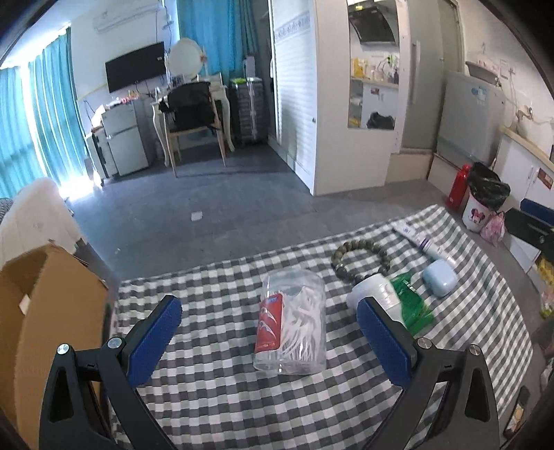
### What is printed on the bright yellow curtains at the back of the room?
The curtains are blue, not yellow.

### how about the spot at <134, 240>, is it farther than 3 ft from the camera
yes

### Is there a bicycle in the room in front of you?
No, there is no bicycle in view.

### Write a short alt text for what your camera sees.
Small items on a checked cloth indoors

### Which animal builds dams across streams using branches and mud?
The beaver

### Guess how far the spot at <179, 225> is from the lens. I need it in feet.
3.9

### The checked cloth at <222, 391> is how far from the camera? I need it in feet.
0.5

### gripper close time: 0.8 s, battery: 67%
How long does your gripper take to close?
My gripper takes 0.8 s to close.

